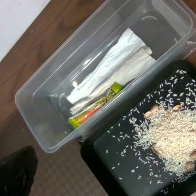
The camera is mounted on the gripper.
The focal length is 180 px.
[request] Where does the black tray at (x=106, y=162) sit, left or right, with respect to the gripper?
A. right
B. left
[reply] B
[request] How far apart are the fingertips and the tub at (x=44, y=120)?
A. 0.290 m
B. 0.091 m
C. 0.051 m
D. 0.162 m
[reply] A
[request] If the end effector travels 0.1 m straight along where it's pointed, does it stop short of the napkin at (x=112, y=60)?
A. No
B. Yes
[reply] B
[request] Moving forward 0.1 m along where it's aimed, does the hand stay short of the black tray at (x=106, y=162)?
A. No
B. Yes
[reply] B
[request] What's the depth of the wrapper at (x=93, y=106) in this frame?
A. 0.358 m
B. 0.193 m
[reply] A
